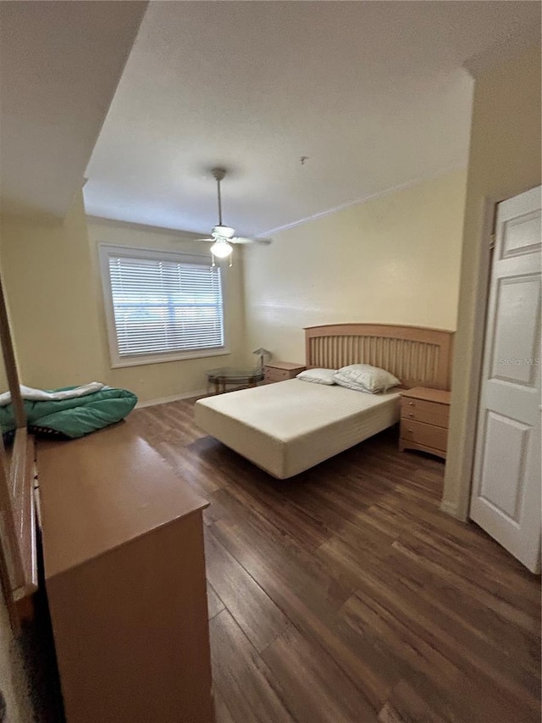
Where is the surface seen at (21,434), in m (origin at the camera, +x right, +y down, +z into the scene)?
(-1.10, 0.32, 1.29)

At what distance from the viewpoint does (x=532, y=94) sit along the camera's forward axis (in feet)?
4.60

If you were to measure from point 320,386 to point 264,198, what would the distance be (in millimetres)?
2229

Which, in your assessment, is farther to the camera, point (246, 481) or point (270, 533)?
point (246, 481)

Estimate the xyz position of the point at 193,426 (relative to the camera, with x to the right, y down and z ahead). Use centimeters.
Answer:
(-94, 79, 355)

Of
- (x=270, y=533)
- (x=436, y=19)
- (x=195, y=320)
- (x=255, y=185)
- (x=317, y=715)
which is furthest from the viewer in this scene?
(x=195, y=320)

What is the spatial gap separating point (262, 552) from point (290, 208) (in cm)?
358

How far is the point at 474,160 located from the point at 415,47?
63 cm

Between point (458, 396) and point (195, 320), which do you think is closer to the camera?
point (458, 396)

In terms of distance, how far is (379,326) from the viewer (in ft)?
11.2

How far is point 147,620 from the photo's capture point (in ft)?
2.60

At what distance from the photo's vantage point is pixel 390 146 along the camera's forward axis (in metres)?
2.27

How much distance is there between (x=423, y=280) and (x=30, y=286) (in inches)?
146

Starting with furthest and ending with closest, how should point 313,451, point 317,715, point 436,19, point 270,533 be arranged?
point 313,451 → point 270,533 → point 436,19 → point 317,715

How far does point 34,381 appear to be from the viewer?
2.64 m

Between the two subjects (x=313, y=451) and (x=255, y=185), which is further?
(x=255, y=185)

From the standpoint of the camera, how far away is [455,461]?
1.91 m

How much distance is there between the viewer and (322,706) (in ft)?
3.38

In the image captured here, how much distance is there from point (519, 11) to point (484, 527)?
2576 mm

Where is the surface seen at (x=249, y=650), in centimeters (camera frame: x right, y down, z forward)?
(-9, 119, 120)

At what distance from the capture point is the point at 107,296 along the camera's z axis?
4016 millimetres

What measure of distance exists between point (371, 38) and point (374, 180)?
1622 mm

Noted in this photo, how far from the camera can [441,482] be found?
230 centimetres
